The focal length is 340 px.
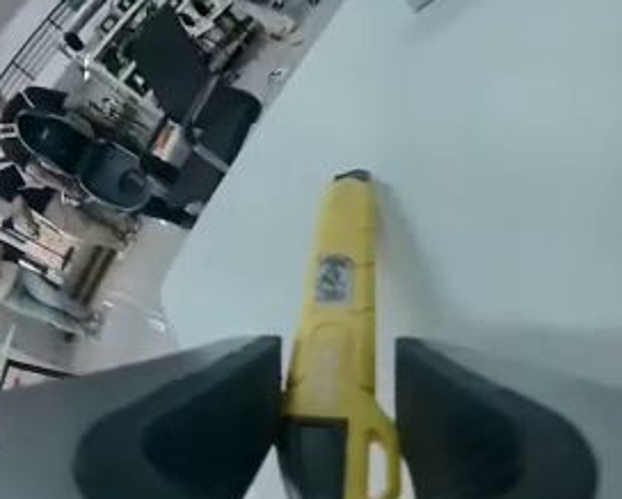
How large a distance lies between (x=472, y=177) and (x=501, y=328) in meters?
0.070

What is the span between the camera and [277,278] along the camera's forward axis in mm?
227

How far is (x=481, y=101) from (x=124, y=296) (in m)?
3.370

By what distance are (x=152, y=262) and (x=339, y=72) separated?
2.911 metres

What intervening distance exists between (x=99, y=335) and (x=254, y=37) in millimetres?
3803

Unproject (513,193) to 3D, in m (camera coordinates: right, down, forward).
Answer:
(0.085, -0.021, 0.130)

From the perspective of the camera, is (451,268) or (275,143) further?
(275,143)

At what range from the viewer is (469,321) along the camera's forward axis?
5.04 inches

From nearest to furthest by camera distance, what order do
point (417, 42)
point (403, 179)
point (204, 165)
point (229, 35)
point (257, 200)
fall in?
point (403, 179) → point (417, 42) → point (257, 200) → point (204, 165) → point (229, 35)

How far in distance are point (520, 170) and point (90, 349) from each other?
3884mm

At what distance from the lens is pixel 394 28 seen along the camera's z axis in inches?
9.94

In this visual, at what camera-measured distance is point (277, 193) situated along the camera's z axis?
27.1cm

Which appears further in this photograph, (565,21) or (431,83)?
(431,83)

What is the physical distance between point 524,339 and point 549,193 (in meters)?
0.057

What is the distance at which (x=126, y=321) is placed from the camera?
8.851 feet

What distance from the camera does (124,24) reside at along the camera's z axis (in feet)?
11.007

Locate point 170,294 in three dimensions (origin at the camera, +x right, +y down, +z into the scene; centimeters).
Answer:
(-13.7, 4.7, 33.9)

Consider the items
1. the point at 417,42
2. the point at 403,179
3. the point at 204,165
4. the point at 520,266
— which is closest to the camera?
the point at 520,266

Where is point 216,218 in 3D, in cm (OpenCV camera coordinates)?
(-9.2, -2.8, 33.3)

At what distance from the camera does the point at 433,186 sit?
0.164m

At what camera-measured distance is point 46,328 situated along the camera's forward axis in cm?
371.4

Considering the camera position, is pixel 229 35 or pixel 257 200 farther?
pixel 229 35

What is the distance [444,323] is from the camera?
0.445 feet
